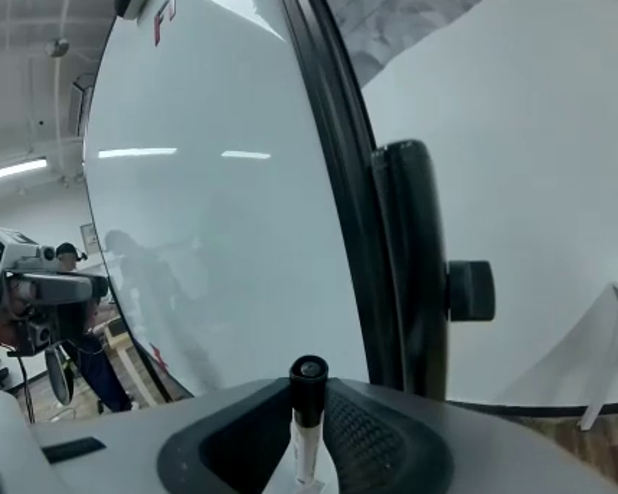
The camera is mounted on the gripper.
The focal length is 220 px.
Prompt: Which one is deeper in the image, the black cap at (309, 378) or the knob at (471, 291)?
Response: the black cap

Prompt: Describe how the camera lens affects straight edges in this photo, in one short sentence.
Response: The wide-angle lens makes straight edges, such as the board's frame, look curved.

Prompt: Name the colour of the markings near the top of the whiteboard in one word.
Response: Red

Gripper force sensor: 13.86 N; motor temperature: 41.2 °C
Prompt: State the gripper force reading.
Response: 13.86 N

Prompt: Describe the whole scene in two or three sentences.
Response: A gripper with dark, textured pads holds a white marker-like object with a black end in front of a large, glossy whiteboard with a black frame. On the left, a person in dark clothing and a cap is partly hidden behind robotic equipment. A plain white wall and some wood-look flooring are visible on the right.

